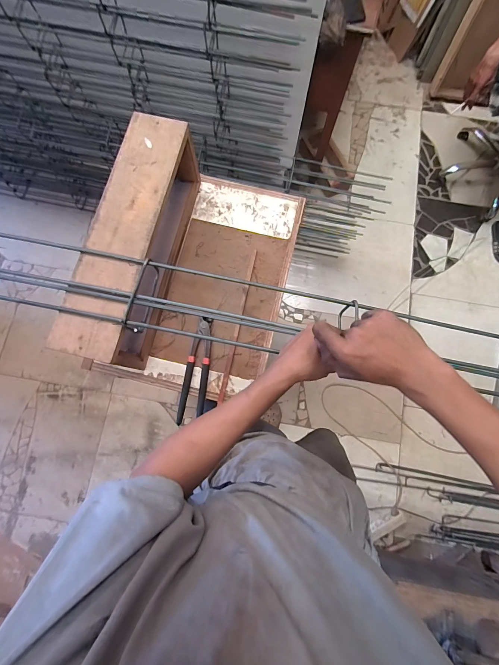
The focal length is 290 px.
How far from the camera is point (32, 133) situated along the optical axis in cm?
124.7

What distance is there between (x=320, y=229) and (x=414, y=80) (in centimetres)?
136.9

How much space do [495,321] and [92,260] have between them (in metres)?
1.936

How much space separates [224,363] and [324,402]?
101.5 centimetres

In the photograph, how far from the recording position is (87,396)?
1476 millimetres

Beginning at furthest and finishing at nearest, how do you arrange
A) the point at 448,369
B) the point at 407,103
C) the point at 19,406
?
the point at 407,103 → the point at 19,406 → the point at 448,369

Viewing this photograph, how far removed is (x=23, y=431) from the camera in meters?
1.450

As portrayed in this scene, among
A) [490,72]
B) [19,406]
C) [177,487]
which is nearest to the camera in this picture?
[177,487]

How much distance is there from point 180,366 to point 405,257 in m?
1.531

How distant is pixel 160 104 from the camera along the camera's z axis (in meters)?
1.168

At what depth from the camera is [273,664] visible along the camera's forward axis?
0.181 m

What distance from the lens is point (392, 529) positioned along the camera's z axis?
4.308 ft

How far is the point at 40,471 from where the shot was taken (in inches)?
55.59

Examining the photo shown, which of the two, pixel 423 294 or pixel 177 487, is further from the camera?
pixel 423 294

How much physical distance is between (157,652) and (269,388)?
9.43 inches

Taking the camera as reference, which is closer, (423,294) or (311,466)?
(311,466)

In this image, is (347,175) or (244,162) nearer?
(244,162)

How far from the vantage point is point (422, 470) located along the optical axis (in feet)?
4.617

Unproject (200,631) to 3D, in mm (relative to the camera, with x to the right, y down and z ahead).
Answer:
(-33, 200, 191)

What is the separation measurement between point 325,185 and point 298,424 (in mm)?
1352

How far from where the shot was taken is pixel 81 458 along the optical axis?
143.5 cm

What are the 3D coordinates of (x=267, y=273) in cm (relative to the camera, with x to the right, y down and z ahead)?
(4.0, -12.9, 63.0)

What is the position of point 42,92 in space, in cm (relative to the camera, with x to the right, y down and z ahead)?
(-96.7, -112.2, 133.7)
